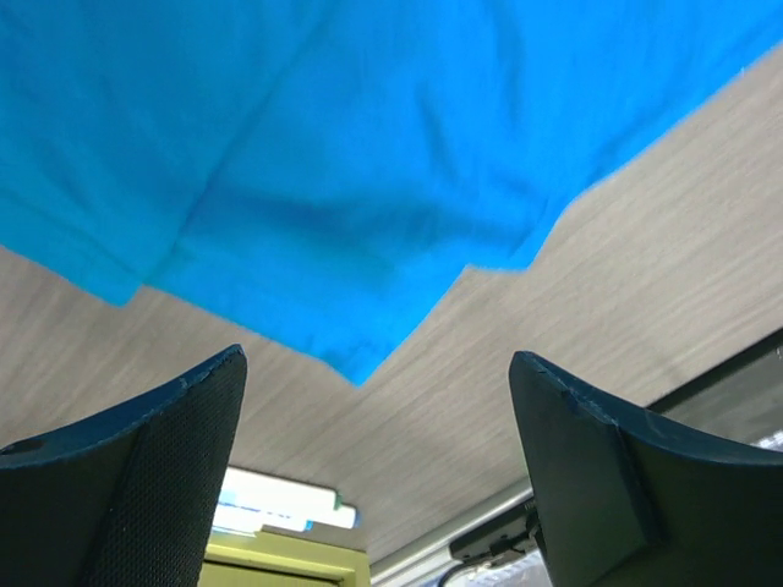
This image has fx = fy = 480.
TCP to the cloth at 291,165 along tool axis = 0.061 m
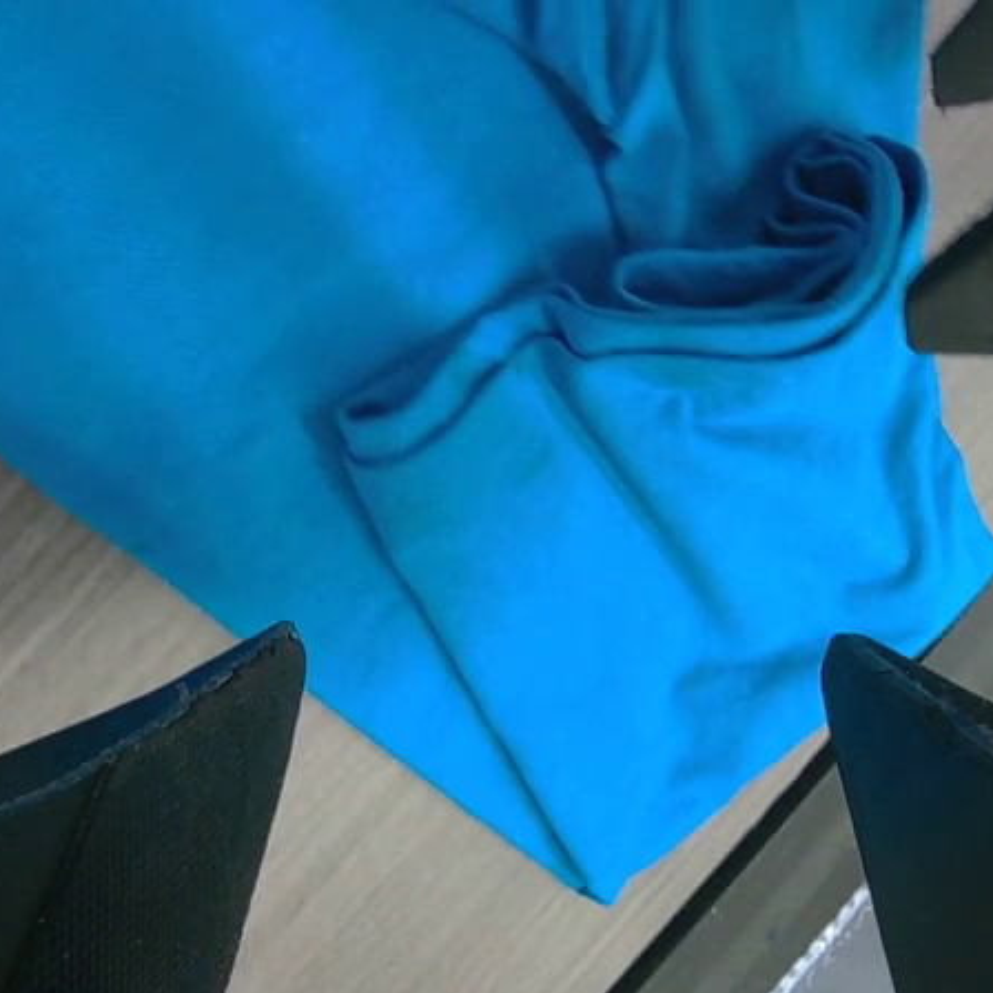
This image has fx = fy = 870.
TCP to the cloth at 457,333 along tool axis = 0.057 m
